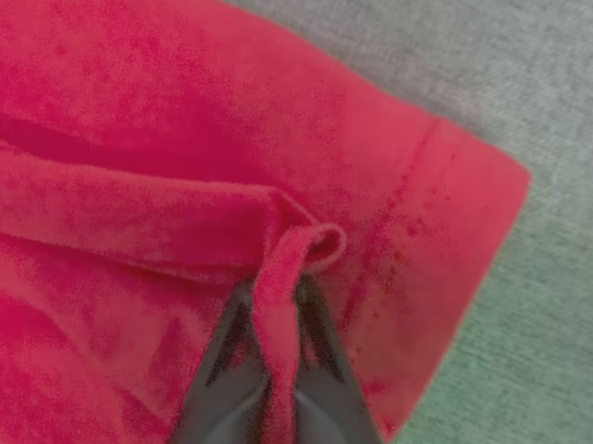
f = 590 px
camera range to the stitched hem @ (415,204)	11 centimeters
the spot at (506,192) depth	11 centimeters
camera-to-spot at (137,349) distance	11 centimeters
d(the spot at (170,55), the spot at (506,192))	7 centimeters
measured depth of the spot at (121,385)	11 centimeters
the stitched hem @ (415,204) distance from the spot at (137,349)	6 centimeters
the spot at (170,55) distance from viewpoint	10 centimeters
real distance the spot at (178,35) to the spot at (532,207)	7 centimeters
